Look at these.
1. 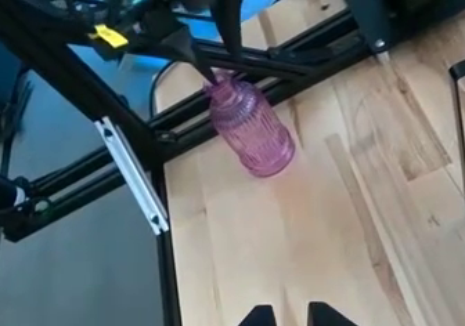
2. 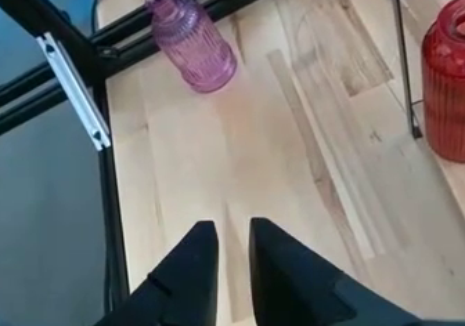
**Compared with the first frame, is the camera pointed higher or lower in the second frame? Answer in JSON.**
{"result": "lower"}

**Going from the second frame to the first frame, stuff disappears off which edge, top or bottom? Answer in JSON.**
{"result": "bottom"}

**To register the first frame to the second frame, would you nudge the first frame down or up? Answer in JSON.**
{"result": "up"}

